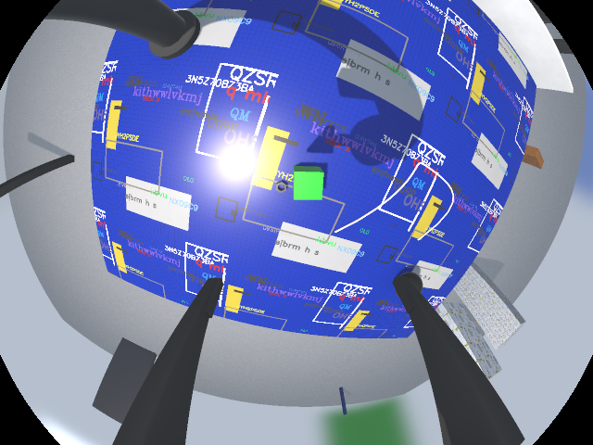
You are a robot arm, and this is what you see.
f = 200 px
What's the depth to the cube near (308, 183) (inches)? Round it. Tell me briefly.
Answer: Estimated at 11 inches.
Is it the case that the nut near (281, 183) lies farther from the camera than pixel (386, 329)? Answer yes or no.
Answer: No
If I drew a straight line from the cube near (308, 183) to the nut near (281, 183), how long would it be (inches)? Round it. Tell me briefly.
Answer: I'd say 2 inches.
How far is pixel (175, 218) from where the picture was taken (inches)? Round it. Tell me briefly.
Answer: Close to 13 inches.
